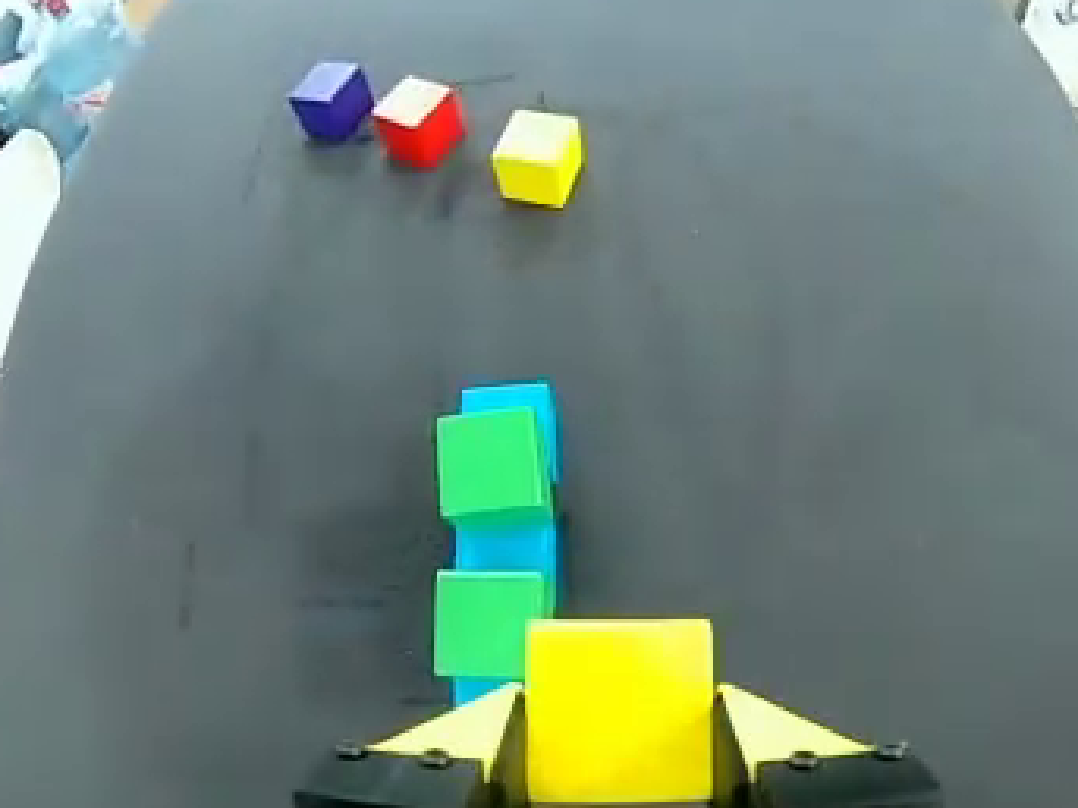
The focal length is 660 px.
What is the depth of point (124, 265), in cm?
28.8
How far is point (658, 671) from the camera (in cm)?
10.9
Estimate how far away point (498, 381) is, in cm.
26.2
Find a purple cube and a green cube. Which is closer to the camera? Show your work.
Purple cube: at (331, 99), depth ~ 27.9 cm
Green cube: at (495, 476), depth ~ 18.8 cm
Comparison: 18.8 < 27.9
Closer: green cube
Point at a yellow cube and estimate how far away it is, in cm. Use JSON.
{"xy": [620, 690], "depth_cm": 10.7}
